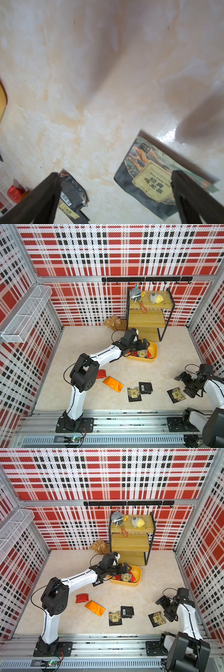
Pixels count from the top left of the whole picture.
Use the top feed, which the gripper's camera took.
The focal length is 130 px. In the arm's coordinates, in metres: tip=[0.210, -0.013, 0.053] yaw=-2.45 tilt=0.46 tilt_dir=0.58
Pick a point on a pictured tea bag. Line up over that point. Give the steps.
Pictured tea bag: pixel (154, 180)
Spot straight below the gripper: (135, 143)
Offset right in the picture: about 0.024 m
Offset up in the picture: about -0.041 m
Picture right, in the arm's axes = (cos(yaw), sin(yaw)) = (cos(-2.45), sin(-2.45)) = (-0.770, -0.638)
Picture up, in the arm's axes = (-sin(yaw), cos(yaw)) = (0.638, -0.770)
Move = offset right * picture right + offset up * picture up = 0.024 * (-0.770, -0.638) + (-0.041) * (0.638, -0.770) = (-0.045, 0.016) m
Target = tip + move = (0.210, -0.013) + (-0.045, 0.016) = (0.165, 0.003) m
Length of the move = sqrt((-0.045)^2 + 0.016^2) = 0.048 m
Already lined up (within 0.02 m)? 0.048 >= 0.02, so no
